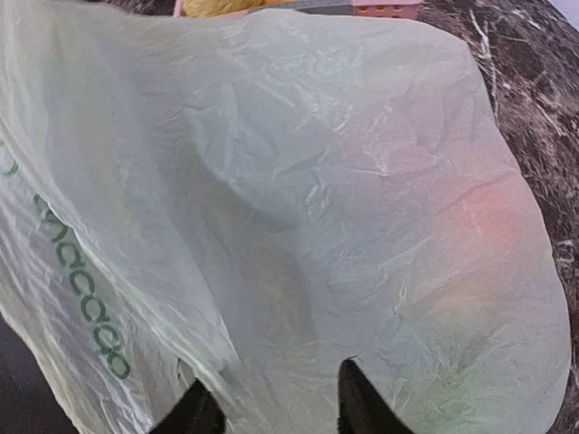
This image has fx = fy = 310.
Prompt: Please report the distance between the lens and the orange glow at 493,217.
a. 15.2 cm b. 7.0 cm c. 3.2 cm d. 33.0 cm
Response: a

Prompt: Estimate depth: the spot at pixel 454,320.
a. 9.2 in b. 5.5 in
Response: b

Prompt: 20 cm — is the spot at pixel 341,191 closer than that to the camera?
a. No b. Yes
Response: b

